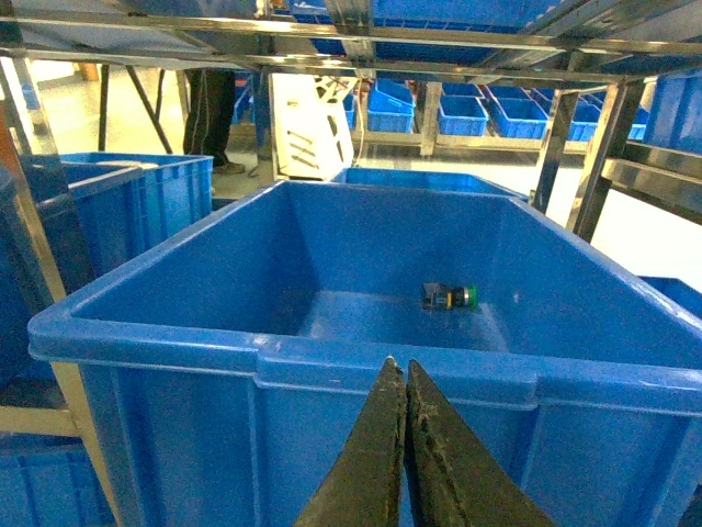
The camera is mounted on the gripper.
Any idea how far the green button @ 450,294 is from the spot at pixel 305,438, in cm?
45.6 cm or so.

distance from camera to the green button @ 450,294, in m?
It's 0.643 m away.

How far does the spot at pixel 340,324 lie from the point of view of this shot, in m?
The depth is 0.604 m.

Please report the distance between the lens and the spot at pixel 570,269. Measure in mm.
About 395 mm from the camera.

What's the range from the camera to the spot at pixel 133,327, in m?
It's about 0.209 m away.

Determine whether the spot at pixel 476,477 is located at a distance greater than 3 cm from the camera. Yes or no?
Yes.

